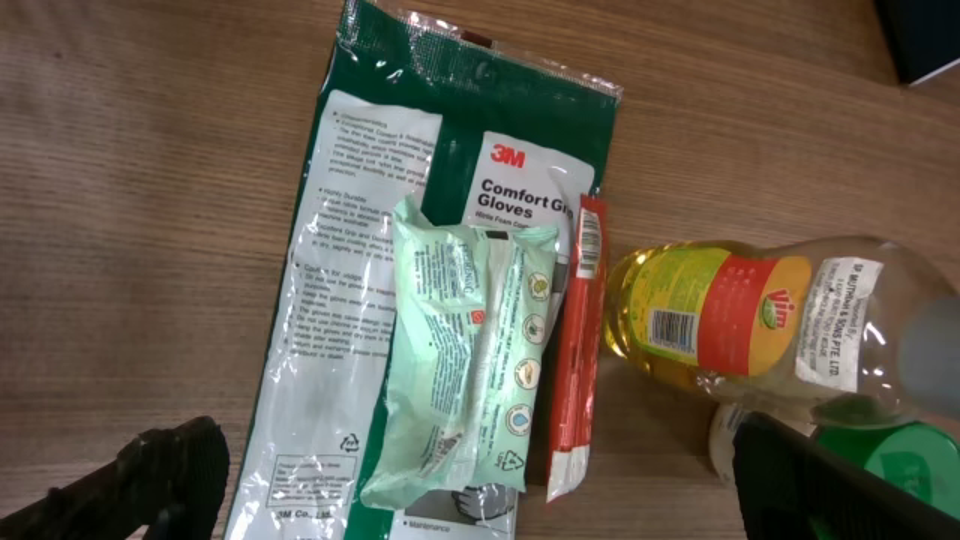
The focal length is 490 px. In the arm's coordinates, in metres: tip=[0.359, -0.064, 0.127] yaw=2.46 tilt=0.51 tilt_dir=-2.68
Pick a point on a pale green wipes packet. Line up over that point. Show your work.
Pale green wipes packet: pixel (456, 360)
Spot straight below the gripper: (420, 356)
Offset right in the image ≈ 0.013 m
Offset up in the image ≈ -0.001 m
Image right, in the arm's axes = (cos(yaw), sin(yaw)) = (cos(2.46), sin(2.46)) = (-0.777, 0.630)
Image up, in the arm's axes = (-sin(yaw), cos(yaw)) = (-0.630, -0.777)
Move = offset right × image right + offset up × image up = 0.013 × (-0.777, 0.630) + (-0.001) × (-0.630, -0.777) = (-0.009, 0.009) m
New position = tip + move = (0.359, -0.064) + (-0.009, 0.009) = (0.350, -0.055) m
Distance to move = √((-0.009)² + 0.009²) = 0.013 m
Lined up already (within 0.02 m)? 0.013 < 0.02, so yes
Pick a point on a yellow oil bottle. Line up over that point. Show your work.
Yellow oil bottle: pixel (737, 324)
Spot straight below the gripper: (420, 356)
Offset right in the image ≈ 0.101 m
Offset up in the image ≈ 0.017 m
Image right, in the arm's axes = (cos(yaw), sin(yaw)) = (cos(2.46), sin(2.46)) = (-0.777, 0.630)
Image up, in the arm's axes = (-sin(yaw), cos(yaw)) = (-0.630, -0.777)
Move = offset right × image right + offset up × image up = 0.101 × (-0.777, 0.630) + 0.017 × (-0.630, -0.777) = (-0.089, 0.050) m
New position = tip + move = (0.359, -0.064) + (-0.089, 0.050) = (0.270, -0.014) m
Distance to move = √((-0.089)² + 0.050²) = 0.102 m
Lined up already (within 0.02 m)? 0.102 ≥ 0.02, so no
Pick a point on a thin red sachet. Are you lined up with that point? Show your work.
Thin red sachet: pixel (572, 360)
Spot straight below the gripper: (420, 356)
Offset right in the image ≈ 0.074 m
Offset up in the image ≈ -0.007 m
Image right, in the arm's axes = (cos(yaw), sin(yaw)) = (cos(2.46), sin(2.46)) = (-0.777, 0.630)
Image up, in the arm's axes = (-sin(yaw), cos(yaw)) = (-0.630, -0.777)
Move = offset right × image right + offset up × image up = 0.074 × (-0.777, 0.630) + (-0.007) × (-0.630, -0.777) = (-0.053, 0.052) m
New position = tip + move = (0.359, -0.064) + (-0.053, 0.052) = (0.306, -0.012) m
Distance to move = √((-0.053)² + 0.052²) = 0.074 m
Lined up (within 0.02 m)? 0.074 ≥ 0.02, so no
